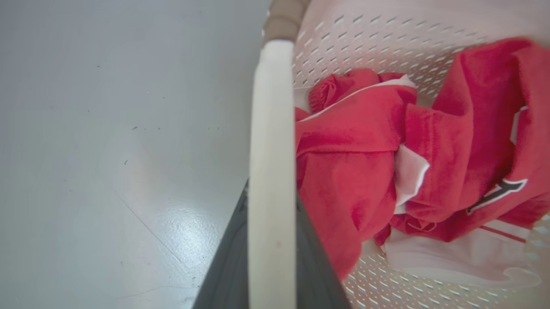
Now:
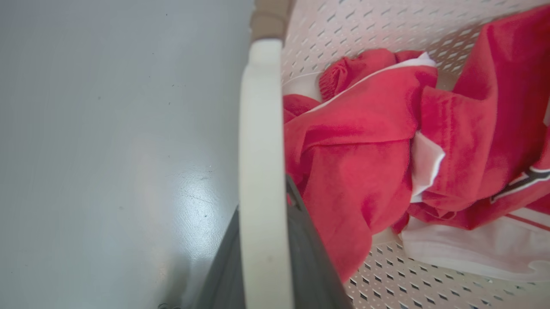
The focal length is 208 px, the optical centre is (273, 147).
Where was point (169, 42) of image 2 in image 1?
[137, 41]
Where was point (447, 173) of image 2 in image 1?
moved
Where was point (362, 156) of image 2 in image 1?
moved
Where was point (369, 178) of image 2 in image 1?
moved
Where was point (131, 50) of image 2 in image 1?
[70, 54]
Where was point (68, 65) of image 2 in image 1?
out of view
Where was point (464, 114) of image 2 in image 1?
moved
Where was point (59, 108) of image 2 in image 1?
out of view
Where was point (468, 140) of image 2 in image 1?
moved
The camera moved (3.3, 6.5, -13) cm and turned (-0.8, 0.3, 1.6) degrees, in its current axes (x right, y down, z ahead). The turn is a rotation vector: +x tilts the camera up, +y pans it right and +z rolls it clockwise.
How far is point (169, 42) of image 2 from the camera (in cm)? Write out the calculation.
In image 1: (137, 41)
Lens distortion: small
Corrected for the turn = (137, 41) rotated by (0.8, -0.3, -1.6) degrees = (131, 41)
Disparity in x = 131 - 169 = -38 px
Pixels from centre = 131 - 273 = -142 px
Depth = (focal length * move right - pixels from centre * move ahead) / disparity = (208 * 3.3 - (-142) * (-13)) / (-38) = (686.4 - 1846) / (-38) = -1159.6 / (-38) = 30.5 cm
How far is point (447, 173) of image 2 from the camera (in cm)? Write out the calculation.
In image 1: it moved, so can't triangulate
Depth ≈ 13.5 cm
